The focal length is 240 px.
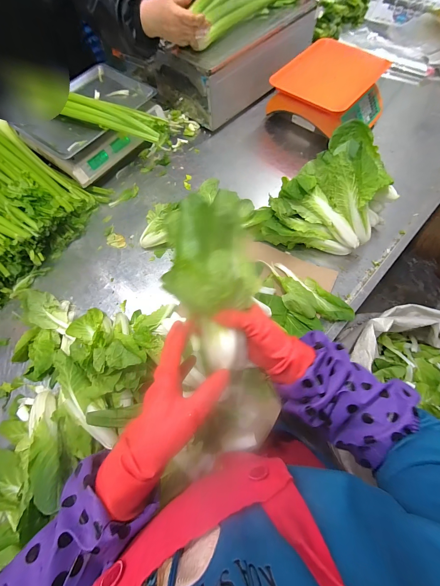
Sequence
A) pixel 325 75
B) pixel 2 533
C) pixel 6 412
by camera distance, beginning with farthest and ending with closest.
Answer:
pixel 325 75 > pixel 6 412 > pixel 2 533

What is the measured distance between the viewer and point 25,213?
0.542 m

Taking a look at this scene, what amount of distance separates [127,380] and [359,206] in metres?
0.569

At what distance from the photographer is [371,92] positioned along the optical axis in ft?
2.220

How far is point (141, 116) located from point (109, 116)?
76mm

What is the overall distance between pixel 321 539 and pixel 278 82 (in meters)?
0.881

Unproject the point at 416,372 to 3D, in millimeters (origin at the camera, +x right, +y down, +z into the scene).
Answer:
(501, 204, 617)

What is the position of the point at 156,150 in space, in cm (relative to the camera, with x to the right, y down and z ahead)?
(-19.5, -43.6, 73.7)

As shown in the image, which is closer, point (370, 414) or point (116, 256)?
point (370, 414)

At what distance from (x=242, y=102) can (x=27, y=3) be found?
3.949 ft

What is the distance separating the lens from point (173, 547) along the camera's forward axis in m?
0.191

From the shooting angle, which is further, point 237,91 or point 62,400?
point 237,91

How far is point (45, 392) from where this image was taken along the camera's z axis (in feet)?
1.445

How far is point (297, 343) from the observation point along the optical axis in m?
0.319

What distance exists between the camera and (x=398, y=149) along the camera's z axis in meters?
0.695

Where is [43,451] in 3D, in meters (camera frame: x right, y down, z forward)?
(-0.270, 0.243, 0.371)

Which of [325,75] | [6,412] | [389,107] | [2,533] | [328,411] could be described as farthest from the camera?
[389,107]

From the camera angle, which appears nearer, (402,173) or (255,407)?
(255,407)

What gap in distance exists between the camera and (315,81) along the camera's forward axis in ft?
2.112

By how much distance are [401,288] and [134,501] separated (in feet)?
5.056

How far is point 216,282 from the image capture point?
0.296 metres

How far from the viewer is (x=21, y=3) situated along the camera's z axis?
1.064m

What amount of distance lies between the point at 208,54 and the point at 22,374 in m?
0.904
